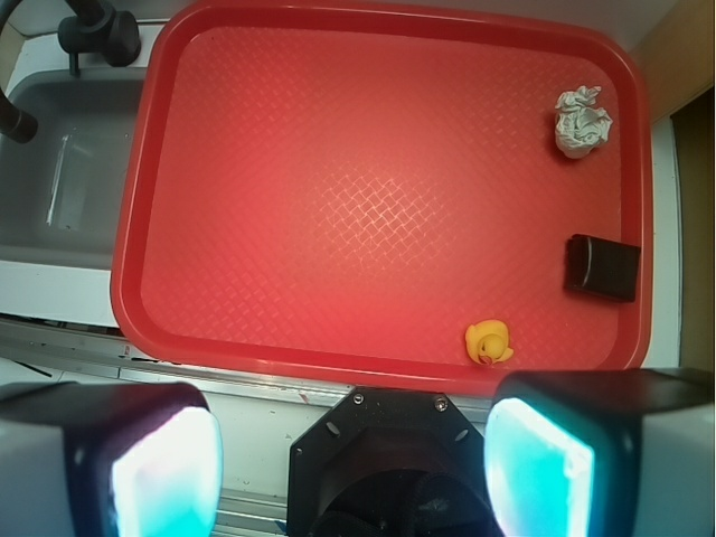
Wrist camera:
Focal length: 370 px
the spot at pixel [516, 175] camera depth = 0.300 m
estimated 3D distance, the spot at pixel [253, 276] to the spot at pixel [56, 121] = 0.256 m
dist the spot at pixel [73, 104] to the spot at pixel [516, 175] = 0.411 m
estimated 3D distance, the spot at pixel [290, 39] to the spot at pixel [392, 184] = 0.157 m
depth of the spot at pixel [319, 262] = 0.293 m
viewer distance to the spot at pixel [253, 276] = 0.292 m
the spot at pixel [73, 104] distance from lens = 0.331 m
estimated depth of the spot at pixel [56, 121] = 0.330 m
